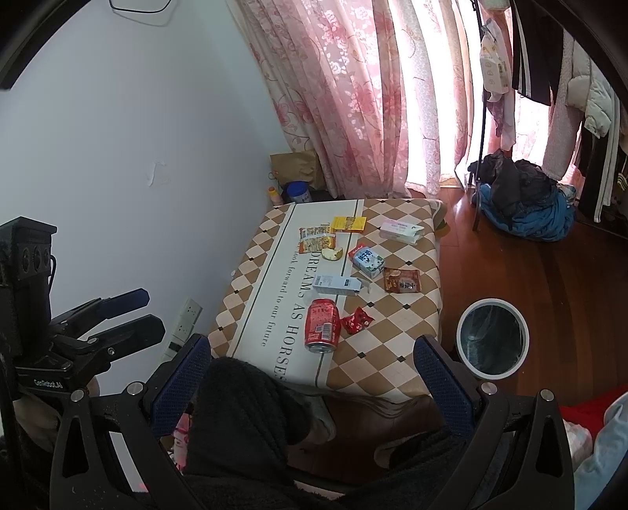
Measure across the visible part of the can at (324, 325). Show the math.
Actual span ≈ 7.6 cm
Opposite edges: (304, 325), (340, 325)
Apparent span = 340 − 304 = 36 px
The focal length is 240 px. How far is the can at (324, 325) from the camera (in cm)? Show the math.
Distance = focal length × actual span / apparent span = 240 × 7.6 / 36 = 50.7 cm
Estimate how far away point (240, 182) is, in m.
1.194
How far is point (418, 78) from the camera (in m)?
0.740
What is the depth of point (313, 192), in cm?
151.6
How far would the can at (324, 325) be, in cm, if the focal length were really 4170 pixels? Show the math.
Distance = focal length × actual span / apparent span = 4170 × 7.6 / 36 = 880.3 cm
